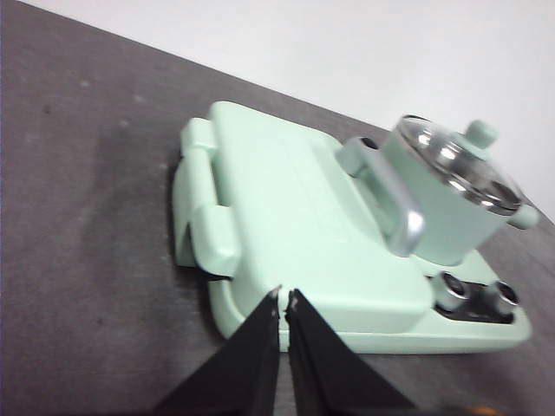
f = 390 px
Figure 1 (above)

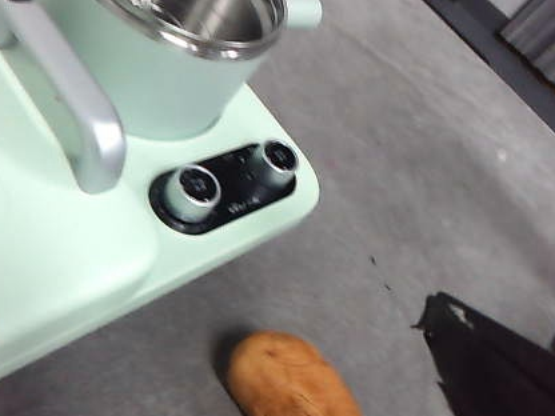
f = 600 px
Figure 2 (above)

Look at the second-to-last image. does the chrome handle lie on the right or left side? right
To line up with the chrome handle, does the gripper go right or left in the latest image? left
